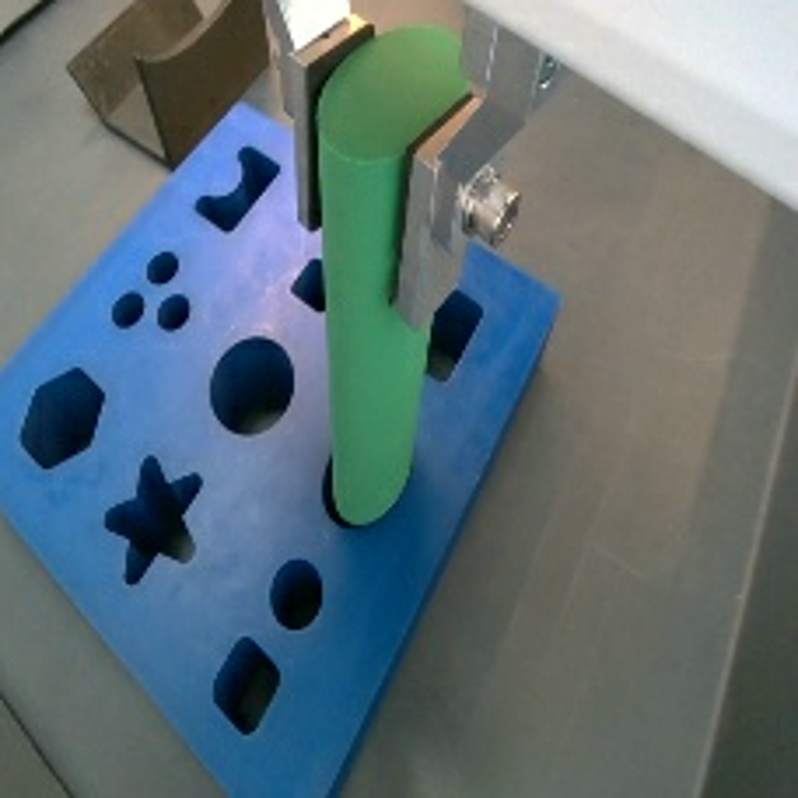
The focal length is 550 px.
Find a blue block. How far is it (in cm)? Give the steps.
Position in the image: (110, 341)
Edge pixels: (38, 327), (439, 572)
Size in the image = sqrt((439 - 38)^2 + (572 - 327)^2) = 470 px
Real size ≈ 23.2 cm
Depth = focal length * real size / size in the image = 550 * 23.2 / 470 = 27.1 cm
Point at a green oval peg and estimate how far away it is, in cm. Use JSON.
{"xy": [379, 288], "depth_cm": 14.4}
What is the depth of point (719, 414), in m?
0.305
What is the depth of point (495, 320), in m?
0.282
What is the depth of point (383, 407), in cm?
18.1
